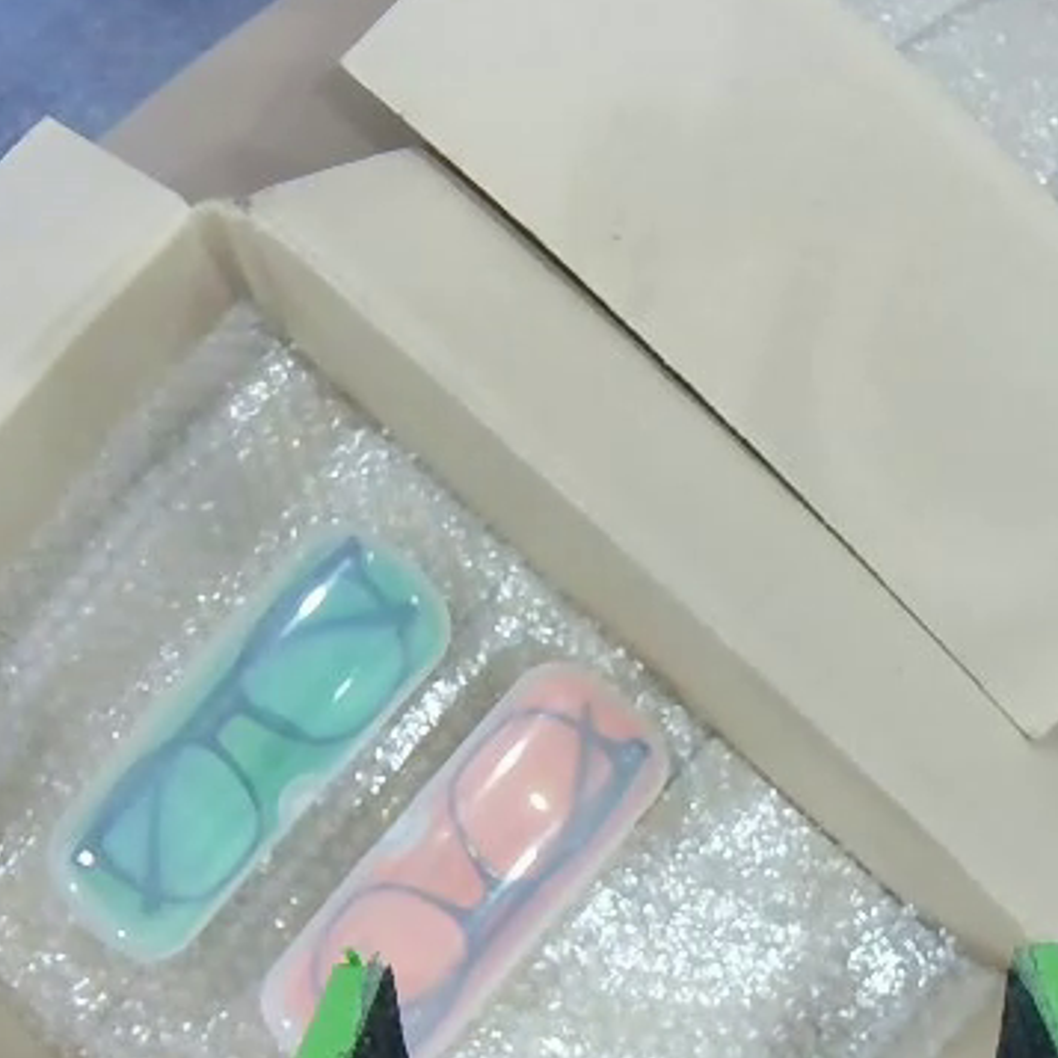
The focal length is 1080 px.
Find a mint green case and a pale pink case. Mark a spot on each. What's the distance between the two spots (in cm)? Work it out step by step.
Mint green case: pixel (259, 739), depth ≈ 32.6 cm
Pale pink case: pixel (475, 860), depth ≈ 35.7 cm
Gap across the image ≈ 7.8 cm
Depth gap = 35.7 - 32.6 = 3.1 cm
Straight-line distance = √(gap across the image² + depth gap²) = √(7.8² + 3.1²) = 8.4 cm
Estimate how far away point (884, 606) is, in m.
0.353
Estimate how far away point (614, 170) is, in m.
0.327
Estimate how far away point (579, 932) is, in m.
0.360
